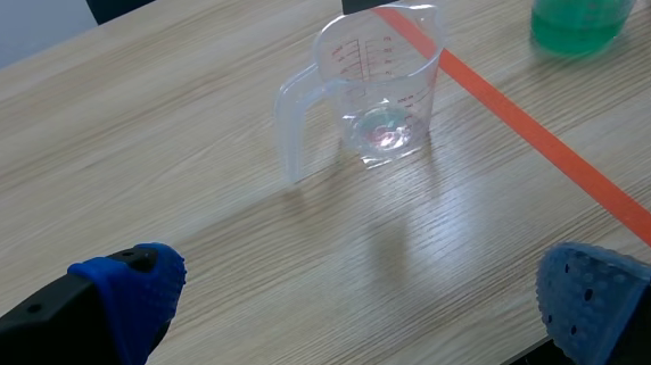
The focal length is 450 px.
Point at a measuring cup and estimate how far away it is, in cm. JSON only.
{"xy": [376, 82], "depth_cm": 29.0}
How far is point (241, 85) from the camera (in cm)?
44.8
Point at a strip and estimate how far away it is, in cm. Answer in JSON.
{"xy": [609, 196], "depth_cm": 31.1}
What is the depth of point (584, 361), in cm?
8.8
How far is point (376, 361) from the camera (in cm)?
28.0
